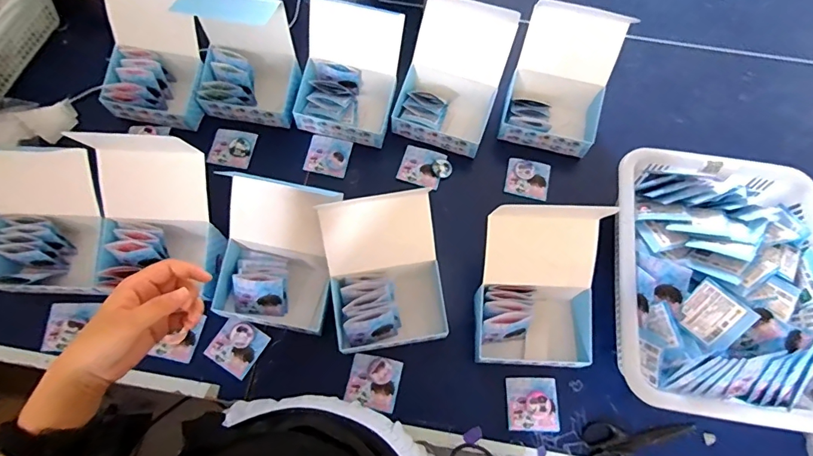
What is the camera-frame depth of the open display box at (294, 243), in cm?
58.7
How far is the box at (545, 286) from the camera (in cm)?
58.1
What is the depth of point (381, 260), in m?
0.53
